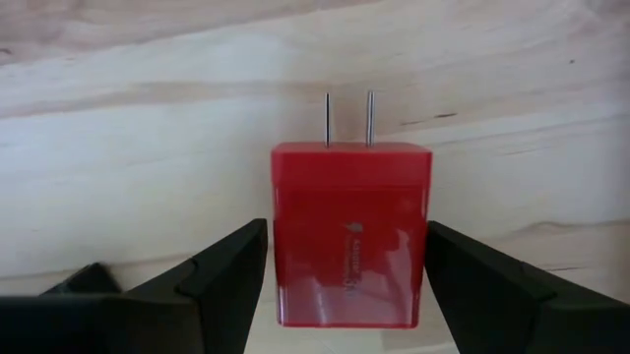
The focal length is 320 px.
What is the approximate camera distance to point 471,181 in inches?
4.76

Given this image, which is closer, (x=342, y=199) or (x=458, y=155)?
(x=342, y=199)

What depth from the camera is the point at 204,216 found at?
0.127 meters

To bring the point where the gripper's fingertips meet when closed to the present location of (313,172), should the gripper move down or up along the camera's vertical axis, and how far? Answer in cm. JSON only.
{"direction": "up", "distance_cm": 2.0}

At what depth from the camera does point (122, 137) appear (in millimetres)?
122

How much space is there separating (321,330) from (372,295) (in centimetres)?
5.2

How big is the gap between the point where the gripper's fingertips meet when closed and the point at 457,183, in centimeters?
4.8

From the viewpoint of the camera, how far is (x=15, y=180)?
0.127 meters

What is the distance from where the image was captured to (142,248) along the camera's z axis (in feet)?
0.429

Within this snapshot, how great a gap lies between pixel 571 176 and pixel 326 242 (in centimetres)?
9.9

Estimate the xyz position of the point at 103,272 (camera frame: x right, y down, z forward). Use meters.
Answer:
(-0.086, 0.039, 0.129)

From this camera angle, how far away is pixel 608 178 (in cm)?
11.9

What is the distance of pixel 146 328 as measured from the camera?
0.043 m

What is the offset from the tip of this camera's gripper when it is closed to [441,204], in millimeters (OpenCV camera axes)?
(38, -8, 14)

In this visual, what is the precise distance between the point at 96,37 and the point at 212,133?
53 mm

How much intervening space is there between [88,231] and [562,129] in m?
0.188

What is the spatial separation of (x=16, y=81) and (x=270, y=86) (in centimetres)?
9.6

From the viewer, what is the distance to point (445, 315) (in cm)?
9.0

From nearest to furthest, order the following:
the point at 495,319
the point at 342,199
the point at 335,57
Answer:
the point at 495,319
the point at 342,199
the point at 335,57

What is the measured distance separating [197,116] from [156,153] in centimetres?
2.2

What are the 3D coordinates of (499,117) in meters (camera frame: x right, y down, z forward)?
(0.067, -0.022, 0.116)

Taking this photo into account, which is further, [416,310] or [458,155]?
[458,155]

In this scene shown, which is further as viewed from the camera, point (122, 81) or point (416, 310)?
point (122, 81)

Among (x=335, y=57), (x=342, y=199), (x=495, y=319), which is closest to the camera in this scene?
(x=495, y=319)

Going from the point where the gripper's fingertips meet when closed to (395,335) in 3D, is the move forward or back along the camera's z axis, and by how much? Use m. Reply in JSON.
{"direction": "forward", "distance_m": 0.026}

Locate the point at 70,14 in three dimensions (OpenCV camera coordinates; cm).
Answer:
(-8.8, -5.9, 11.4)

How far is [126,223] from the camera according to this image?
5.08 inches
